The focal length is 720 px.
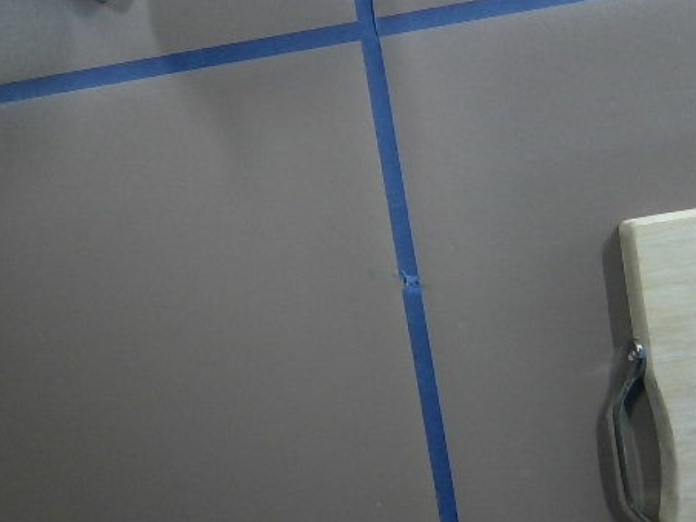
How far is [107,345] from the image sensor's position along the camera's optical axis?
380mm

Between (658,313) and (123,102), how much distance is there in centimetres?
29.6

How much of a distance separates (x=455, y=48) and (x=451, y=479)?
22.8cm

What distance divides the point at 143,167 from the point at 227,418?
141mm

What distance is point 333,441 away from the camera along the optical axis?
0.387 meters

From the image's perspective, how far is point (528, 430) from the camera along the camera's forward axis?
390mm

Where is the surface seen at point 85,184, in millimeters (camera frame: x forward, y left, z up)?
(373, 139, 41)

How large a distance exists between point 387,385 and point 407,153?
4.88 inches

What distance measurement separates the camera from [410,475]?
0.390 metres

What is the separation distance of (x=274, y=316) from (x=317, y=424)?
0.062 m

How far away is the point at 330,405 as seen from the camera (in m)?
0.386

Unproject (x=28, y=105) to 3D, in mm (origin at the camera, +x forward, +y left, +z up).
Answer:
(370, 169, 82)

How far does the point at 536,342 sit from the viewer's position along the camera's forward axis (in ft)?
1.267

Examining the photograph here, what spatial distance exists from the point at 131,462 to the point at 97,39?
22.7 cm

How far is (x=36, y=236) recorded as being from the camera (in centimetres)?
37.5

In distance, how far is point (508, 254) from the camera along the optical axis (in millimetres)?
382

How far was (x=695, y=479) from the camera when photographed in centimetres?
37.7

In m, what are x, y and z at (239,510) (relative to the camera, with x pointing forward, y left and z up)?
(0.389, 0.059, -0.134)
